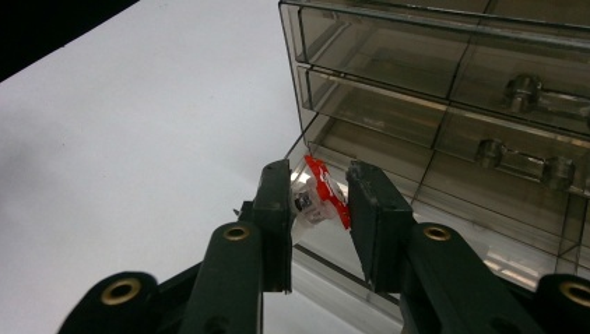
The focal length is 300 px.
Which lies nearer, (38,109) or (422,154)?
(422,154)

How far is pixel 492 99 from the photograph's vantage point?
0.392 ft

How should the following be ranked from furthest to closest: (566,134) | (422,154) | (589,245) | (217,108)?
1. (217,108)
2. (422,154)
3. (589,245)
4. (566,134)

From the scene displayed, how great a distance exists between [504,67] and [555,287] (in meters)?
0.082

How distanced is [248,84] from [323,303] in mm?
197

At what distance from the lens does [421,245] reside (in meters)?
0.066

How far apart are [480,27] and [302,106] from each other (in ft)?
0.336

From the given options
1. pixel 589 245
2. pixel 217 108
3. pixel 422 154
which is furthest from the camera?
pixel 217 108

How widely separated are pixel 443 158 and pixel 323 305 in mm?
117

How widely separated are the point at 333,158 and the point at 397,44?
95mm

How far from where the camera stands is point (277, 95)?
0.860 ft

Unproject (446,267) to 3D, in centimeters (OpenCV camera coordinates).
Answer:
(2.9, 2.0, 5.9)

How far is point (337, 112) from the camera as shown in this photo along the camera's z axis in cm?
17.5

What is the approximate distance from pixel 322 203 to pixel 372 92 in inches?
3.21

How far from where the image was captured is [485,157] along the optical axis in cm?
13.0

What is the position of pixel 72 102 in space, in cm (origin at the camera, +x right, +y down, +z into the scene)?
(-22.2, -6.4, 29.9)

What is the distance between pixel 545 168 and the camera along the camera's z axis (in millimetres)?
126

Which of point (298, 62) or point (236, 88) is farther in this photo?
point (236, 88)

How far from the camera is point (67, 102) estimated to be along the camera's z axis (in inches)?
11.81

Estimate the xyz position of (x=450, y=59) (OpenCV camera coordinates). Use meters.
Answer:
(0.061, -0.042, 0.118)

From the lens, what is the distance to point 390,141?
20.9cm

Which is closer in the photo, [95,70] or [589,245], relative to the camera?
[589,245]

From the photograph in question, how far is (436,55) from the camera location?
4.73 inches
